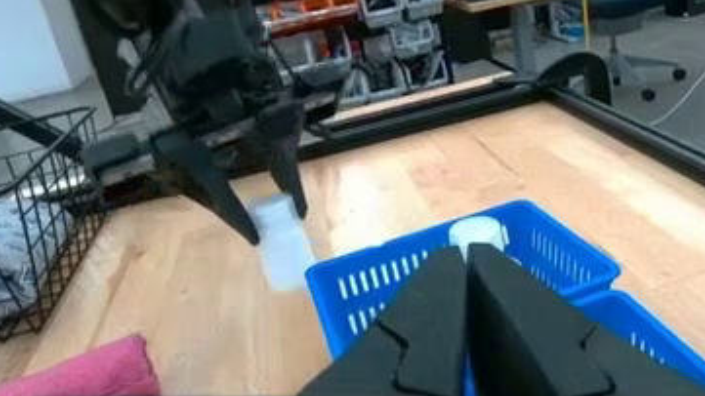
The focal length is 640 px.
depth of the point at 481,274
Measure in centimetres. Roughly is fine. Roughly 9 centimetres
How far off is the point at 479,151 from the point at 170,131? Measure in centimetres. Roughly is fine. Roughly 36 centimetres
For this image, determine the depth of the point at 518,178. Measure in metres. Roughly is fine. Roughly 0.59 metres
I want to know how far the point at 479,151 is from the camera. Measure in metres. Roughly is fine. Roughly 0.67 metres
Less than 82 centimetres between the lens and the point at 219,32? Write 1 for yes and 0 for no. 1
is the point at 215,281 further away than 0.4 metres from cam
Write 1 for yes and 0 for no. 1
